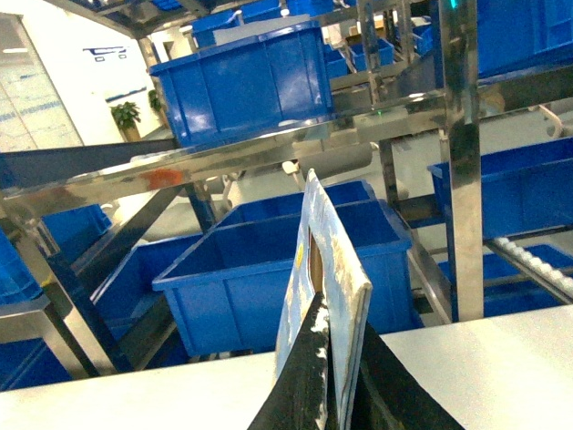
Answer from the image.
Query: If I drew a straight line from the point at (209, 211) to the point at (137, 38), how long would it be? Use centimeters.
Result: Approximately 54.8 cm
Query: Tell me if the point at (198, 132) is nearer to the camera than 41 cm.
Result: No
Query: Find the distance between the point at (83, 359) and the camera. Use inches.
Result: Approximately 26.6 in
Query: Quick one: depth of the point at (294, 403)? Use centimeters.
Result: Approximately 6.2 cm
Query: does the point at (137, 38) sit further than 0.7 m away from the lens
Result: Yes
